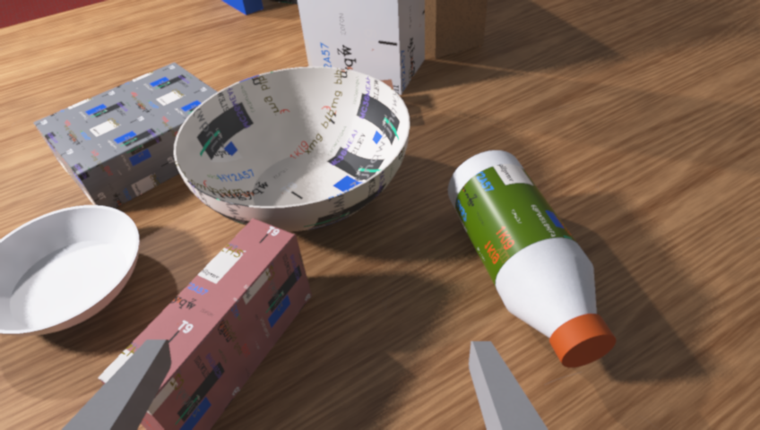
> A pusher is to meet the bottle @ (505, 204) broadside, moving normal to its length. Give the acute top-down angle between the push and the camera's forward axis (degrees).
~76°
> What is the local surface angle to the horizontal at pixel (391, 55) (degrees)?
~90°
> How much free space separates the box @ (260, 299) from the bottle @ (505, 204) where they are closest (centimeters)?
~10.7 centimetres
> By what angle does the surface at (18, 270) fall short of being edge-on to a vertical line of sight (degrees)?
~45°
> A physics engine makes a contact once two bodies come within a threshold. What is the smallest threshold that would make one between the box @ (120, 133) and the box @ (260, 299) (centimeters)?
~14.9 centimetres
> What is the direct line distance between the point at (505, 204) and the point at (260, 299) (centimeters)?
~15.2 centimetres
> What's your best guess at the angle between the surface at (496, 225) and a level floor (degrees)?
~43°
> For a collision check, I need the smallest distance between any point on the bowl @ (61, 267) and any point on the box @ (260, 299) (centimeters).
~6.7 centimetres
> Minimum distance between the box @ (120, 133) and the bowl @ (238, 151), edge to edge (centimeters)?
~2.0 centimetres
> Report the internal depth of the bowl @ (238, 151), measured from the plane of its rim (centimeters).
~5.6 centimetres
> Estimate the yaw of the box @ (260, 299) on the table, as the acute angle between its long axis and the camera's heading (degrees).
~32°
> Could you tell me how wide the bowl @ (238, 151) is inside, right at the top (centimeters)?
~16.1 centimetres
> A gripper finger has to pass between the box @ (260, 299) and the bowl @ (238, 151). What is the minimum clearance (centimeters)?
~0.5 centimetres
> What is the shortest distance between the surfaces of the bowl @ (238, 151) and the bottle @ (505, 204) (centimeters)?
~3.5 centimetres
